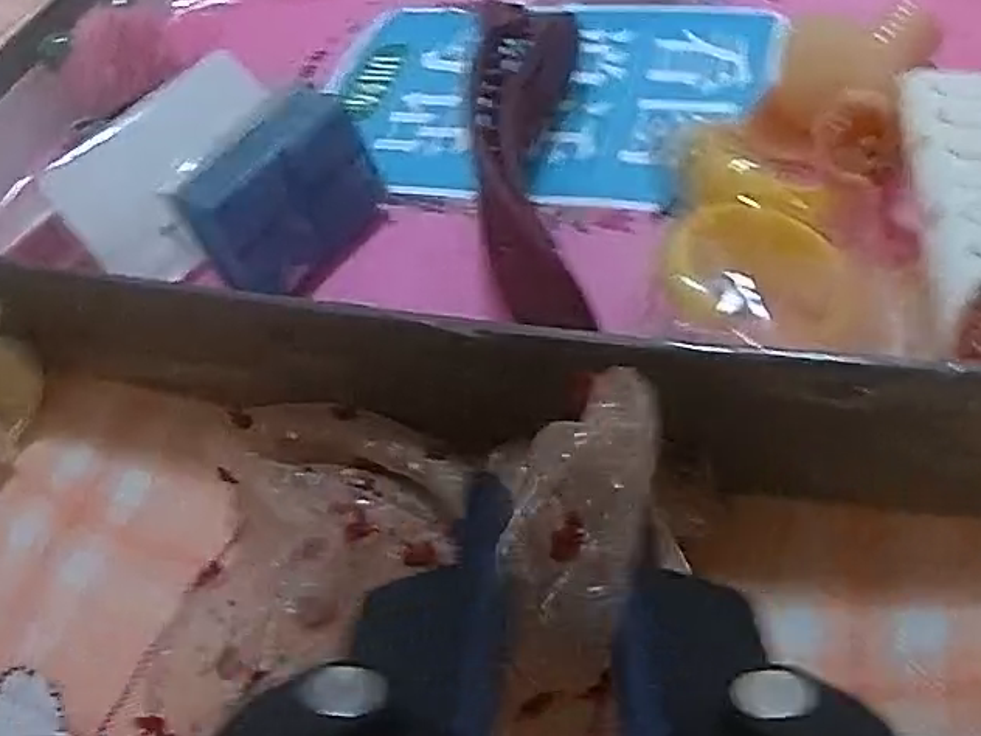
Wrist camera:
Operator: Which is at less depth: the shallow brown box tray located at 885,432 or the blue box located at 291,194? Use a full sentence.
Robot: Between the shallow brown box tray located at 885,432 and the blue box located at 291,194, the one more in the foreground is the shallow brown box tray.
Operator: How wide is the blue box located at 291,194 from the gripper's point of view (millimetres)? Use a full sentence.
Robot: The real width of the blue box located at 291,194 is roughly 44 millimetres.
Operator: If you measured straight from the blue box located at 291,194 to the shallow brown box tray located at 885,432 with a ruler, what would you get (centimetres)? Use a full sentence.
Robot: The direct distance between the blue box located at 291,194 and the shallow brown box tray located at 885,432 works out to 13.1 centimetres.
